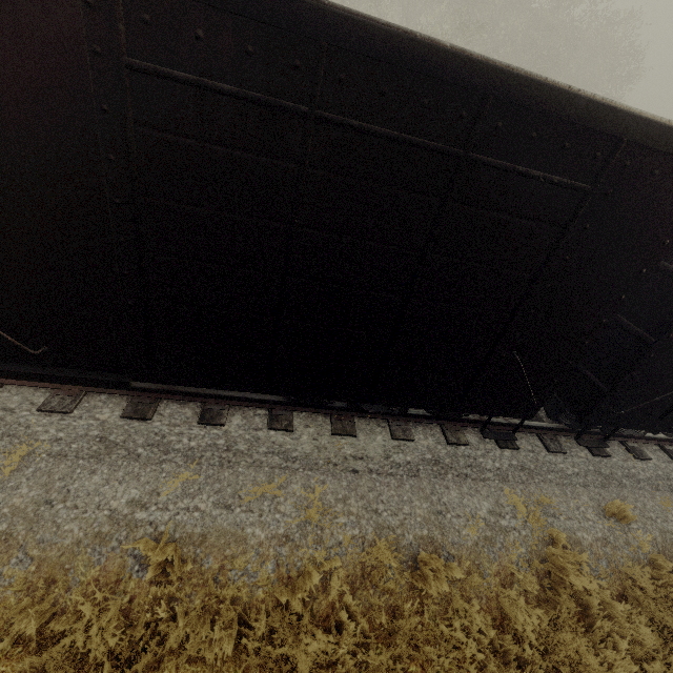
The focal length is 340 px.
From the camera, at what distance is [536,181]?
121 inches

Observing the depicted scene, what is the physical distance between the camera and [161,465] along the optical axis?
4.56 metres

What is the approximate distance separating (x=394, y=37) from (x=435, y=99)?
0.52 meters

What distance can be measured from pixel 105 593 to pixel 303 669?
7.36 feet

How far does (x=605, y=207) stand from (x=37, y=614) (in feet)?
22.6

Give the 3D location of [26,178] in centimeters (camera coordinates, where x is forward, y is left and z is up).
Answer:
(266, 245, 125)

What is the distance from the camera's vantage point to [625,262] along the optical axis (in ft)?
12.0

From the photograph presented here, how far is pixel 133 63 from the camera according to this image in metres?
2.31

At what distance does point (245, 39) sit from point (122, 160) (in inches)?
51.2

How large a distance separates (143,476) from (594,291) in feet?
19.6

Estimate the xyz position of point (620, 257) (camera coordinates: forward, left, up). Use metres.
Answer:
(3.62, -3.06, 0.85)

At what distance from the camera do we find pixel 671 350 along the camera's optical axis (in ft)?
14.9

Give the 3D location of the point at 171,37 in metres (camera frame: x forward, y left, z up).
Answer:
(2.29, 1.12, 2.03)

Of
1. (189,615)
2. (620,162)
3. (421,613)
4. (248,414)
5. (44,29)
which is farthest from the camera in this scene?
(248,414)

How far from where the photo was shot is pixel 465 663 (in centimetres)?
374

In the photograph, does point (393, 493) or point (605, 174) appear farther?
point (393, 493)

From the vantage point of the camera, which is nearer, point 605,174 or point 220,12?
point 220,12

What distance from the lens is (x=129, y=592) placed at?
368 cm

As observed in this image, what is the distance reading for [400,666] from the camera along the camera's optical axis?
3.59m

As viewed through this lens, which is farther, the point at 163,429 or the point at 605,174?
the point at 163,429

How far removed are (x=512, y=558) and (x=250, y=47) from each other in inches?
256

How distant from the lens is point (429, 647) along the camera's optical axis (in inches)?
154

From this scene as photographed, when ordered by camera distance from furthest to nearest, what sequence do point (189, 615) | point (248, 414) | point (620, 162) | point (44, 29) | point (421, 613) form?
point (248, 414), point (421, 613), point (189, 615), point (620, 162), point (44, 29)
